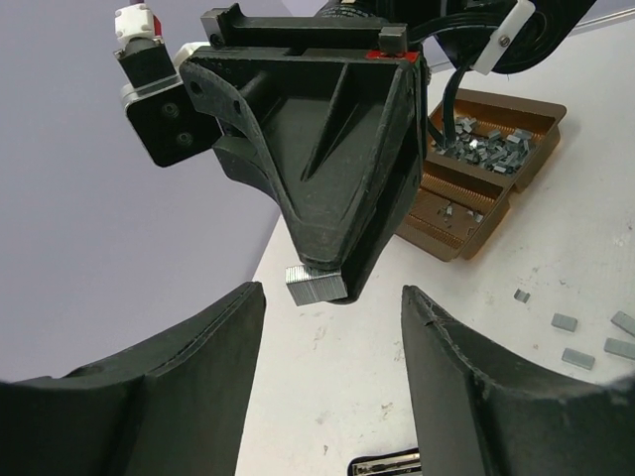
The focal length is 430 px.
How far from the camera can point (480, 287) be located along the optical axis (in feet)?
1.67

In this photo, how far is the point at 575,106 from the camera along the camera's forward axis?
1.806 ft

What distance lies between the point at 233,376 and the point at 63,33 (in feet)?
2.08

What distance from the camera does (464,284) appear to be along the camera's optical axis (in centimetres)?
52.6

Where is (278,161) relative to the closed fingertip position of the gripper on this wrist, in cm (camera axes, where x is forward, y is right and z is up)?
(0.2, -1.8, 4.5)

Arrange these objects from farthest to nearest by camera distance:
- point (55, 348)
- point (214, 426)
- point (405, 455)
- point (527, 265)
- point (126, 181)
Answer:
point (126, 181)
point (55, 348)
point (527, 265)
point (405, 455)
point (214, 426)

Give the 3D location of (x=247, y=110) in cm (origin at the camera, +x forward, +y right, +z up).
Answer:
(16.2, -2.6, 4.7)

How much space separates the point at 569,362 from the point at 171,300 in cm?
56.3

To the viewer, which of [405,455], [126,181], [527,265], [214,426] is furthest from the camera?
[126,181]

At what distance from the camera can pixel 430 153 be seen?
635 mm

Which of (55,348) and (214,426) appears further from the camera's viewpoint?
(55,348)

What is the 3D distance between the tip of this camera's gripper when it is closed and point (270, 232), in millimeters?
703

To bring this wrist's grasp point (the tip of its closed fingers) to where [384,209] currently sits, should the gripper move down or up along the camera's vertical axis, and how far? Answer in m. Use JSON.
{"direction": "up", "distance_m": 0.029}

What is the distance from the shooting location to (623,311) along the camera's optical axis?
0.40 meters

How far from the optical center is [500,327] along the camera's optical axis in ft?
1.54

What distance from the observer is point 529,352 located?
0.44 meters

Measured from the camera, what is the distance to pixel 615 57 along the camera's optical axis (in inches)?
21.66

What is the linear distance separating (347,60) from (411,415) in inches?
17.16

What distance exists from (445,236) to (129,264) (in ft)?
1.50

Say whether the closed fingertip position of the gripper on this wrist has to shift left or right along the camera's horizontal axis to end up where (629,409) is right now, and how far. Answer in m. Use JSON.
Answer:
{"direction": "right", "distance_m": 0.019}

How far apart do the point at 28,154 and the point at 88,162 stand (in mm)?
70

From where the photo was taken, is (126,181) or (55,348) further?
(126,181)

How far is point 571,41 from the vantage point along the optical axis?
611mm

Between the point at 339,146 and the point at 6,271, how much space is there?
553mm

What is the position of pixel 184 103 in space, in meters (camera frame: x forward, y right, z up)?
(0.227, -0.068, 0.069)

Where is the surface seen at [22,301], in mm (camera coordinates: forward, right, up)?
(551, -364, -80)

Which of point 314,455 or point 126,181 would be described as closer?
point 314,455
